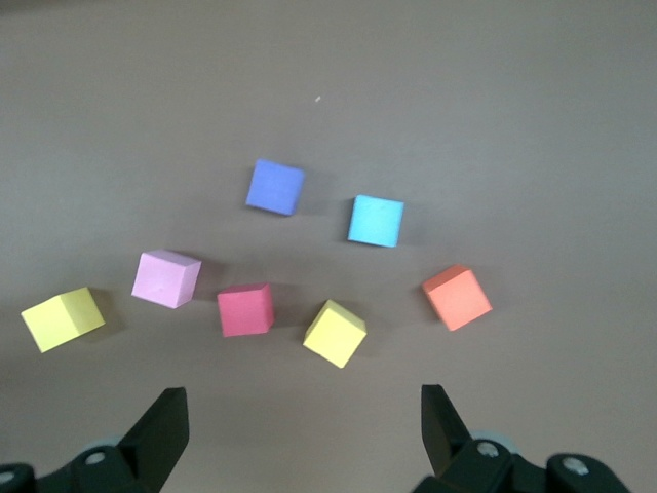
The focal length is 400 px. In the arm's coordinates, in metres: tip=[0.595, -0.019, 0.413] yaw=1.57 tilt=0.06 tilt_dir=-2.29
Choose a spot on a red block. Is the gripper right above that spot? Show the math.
Red block: at (455, 293)
Spot straight below the gripper: (334, 267)
Gap right in the picture ≈ 0.162 m
Gap up in the picture ≈ -0.030 m
Picture right, in the arm's axes = (cos(yaw), sin(yaw)) = (cos(1.57), sin(1.57)) = (0.001, 1.000)
Picture up, in the arm's axes = (-sin(yaw), cos(yaw)) = (-1.000, 0.001)
Move = gap right × picture right + gap up × picture up = 0.162 × (0.001, 1.000) + (-0.030) × (-1.000, 0.001) = (0.030, 0.162) m
Goal = tip + move = (0.595, -0.019) + (0.030, 0.162) = (0.625, 0.143) m
Distance to move = √(0.030² + 0.162²) = 0.165 m
Lined up (within 0.02 m)? 0.165 ≥ 0.02, so no
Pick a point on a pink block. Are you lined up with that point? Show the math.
Pink block: at (167, 274)
Spot straight below the gripper: (334, 267)
Gap right in the picture ≈ -0.222 m
Gap up in the picture ≈ 0.000 m
Picture right, in the arm's axes = (cos(yaw), sin(yaw)) = (cos(1.57), sin(1.57)) = (0.001, 1.000)
Picture up, in the arm's axes = (-sin(yaw), cos(yaw)) = (-1.000, 0.001)
Move = gap right × picture right + gap up × picture up = -0.222 × (0.001, 1.000) + 0.000 × (-1.000, 0.001) = (0.000, -0.222) m
Goal = tip + move = (0.595, -0.019) + (0.000, -0.222) = (0.595, -0.241) m
Distance to move = √(0.000² + (-0.222)²) = 0.222 m
Lined up (within 0.02 m)? 0.222 ≥ 0.02, so no
